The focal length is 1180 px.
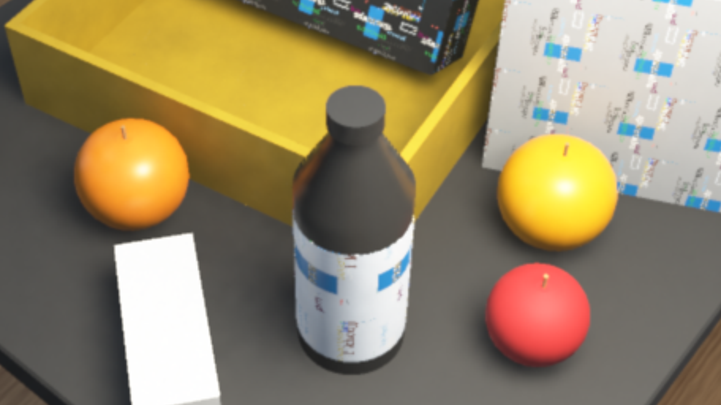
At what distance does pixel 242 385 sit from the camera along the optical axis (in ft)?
2.33

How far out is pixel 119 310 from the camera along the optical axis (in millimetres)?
744

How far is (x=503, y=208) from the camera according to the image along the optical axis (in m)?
0.76

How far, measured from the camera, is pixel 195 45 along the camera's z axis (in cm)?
90.4

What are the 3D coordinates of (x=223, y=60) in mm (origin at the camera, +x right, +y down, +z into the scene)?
(-104, -107, 893)

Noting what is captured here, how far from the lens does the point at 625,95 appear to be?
0.75 metres

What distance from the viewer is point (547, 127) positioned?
78.6 cm

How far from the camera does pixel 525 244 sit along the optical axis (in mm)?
786

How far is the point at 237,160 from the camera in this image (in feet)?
2.53

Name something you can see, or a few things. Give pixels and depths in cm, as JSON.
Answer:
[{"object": "block", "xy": [166, 339], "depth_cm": 68.7}, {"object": "bottle", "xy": [353, 238], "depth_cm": 61.7}]

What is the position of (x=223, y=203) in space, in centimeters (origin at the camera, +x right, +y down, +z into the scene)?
(-9.3, 0.1, 80.4)
